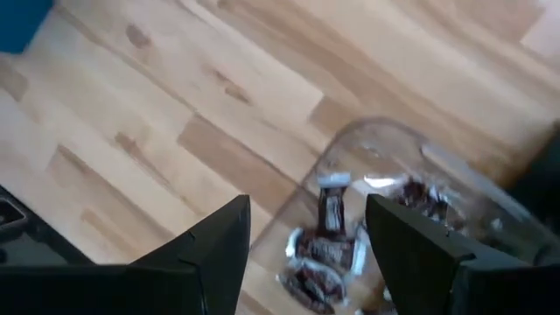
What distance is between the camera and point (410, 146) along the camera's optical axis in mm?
268

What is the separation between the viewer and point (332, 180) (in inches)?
11.10

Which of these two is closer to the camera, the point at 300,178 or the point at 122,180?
the point at 300,178

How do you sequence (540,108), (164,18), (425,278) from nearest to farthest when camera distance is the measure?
(425,278), (540,108), (164,18)

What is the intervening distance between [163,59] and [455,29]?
0.949ft

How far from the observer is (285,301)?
0.30 meters

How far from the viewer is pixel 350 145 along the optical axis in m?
0.28

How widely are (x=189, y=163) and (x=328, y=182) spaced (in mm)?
150

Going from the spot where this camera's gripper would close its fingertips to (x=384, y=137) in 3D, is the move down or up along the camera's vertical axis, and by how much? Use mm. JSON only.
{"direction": "up", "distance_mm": 38}

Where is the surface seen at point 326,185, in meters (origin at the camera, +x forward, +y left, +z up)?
(0.283, -0.041, -0.027)

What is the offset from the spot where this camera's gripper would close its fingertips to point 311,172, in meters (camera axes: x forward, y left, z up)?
(0.177, -0.016, 0.004)

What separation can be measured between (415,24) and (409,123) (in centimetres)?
9.1

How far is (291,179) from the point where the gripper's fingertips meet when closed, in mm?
181

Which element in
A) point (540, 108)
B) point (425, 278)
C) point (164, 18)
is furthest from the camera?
point (164, 18)

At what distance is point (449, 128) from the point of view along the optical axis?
0.26 metres

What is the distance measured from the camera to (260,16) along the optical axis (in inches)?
11.11

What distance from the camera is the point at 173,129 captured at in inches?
12.08

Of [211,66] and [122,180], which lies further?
[122,180]

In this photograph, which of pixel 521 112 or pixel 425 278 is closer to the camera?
pixel 425 278

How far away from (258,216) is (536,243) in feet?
0.80

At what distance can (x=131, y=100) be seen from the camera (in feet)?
1.02

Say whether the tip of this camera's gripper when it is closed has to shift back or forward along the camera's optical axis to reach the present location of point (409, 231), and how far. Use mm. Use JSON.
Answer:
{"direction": "back", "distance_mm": 34}

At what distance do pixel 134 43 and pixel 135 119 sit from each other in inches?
3.25

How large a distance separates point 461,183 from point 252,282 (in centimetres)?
23.2

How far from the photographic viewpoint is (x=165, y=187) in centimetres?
31.4

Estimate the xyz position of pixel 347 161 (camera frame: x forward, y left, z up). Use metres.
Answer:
(0.278, -0.061, -0.003)

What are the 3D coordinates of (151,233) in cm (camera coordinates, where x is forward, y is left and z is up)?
(32.1, 15.2, -8.5)
